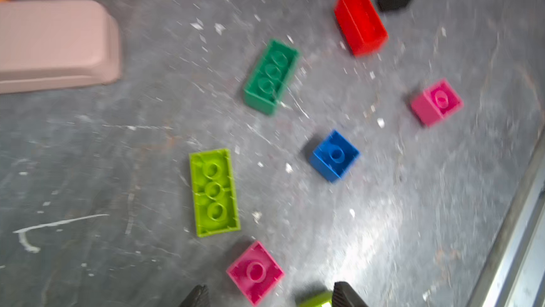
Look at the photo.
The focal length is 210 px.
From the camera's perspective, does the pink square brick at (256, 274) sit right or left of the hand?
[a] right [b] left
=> b
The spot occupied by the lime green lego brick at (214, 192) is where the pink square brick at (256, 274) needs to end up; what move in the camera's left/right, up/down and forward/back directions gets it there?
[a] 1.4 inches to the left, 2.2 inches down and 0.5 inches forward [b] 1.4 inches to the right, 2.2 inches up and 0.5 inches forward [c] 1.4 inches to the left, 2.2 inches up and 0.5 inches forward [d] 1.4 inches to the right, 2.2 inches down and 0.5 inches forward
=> c
